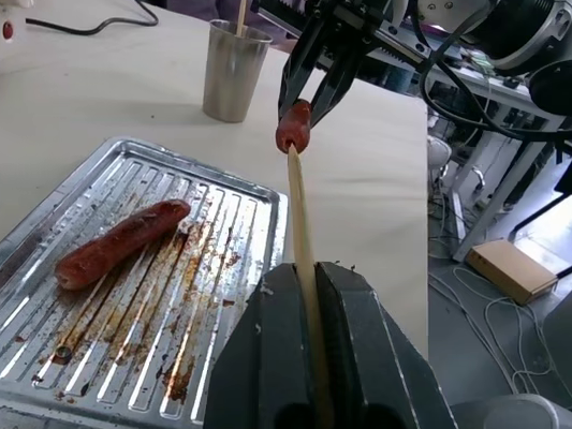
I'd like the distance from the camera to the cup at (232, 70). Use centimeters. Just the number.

41.6

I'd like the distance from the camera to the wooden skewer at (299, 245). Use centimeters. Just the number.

10.4

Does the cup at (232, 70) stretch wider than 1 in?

yes

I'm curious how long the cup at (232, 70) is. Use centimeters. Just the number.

10.7

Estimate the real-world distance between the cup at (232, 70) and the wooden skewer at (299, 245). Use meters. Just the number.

0.363

